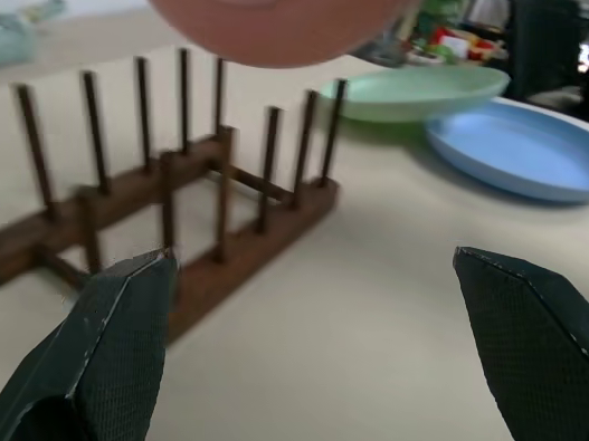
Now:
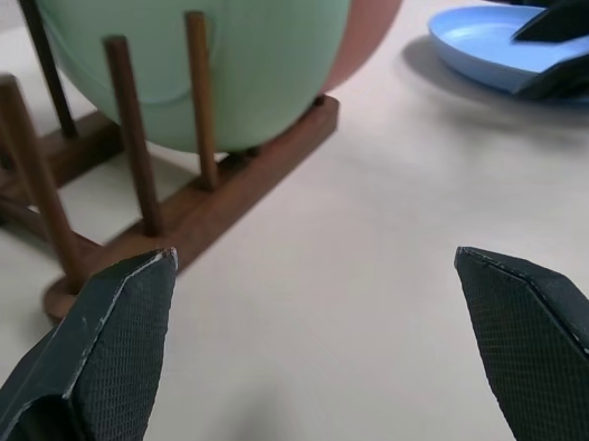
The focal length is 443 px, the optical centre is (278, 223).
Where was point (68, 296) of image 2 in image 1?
hidden
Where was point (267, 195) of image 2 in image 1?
[272, 265]
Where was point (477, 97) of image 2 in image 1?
[465, 190]
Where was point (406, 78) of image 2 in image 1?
[403, 164]
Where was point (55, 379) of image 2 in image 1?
on the gripper
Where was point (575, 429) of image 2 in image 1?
on the gripper
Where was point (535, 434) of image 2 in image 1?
on the gripper
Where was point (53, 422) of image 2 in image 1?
on the gripper
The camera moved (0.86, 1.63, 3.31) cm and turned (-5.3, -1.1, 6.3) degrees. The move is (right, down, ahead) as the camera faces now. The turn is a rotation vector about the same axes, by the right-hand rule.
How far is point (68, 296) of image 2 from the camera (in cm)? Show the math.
In image 1: hidden, so can't triangulate
Depth by eye ~ 15.3 cm
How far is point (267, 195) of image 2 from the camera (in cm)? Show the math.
In image 1: (272, 265)
Lens distortion: small
With the camera's turn undone = (272, 265) rotated by (5.3, 1.1, -6.3) degrees = (283, 224)
Parallax in y = 224 - 195 = 29 px
Pixels from centre = 224 - 223 = 1 px
Depth = (focal length * move down - pixels from centre * move ahead) / parallax = (443 * 1.63 - 1 * 3.31) / 29 = (722.09 - 3.31) / 29 = 718.78 / 29 = 24.8 cm
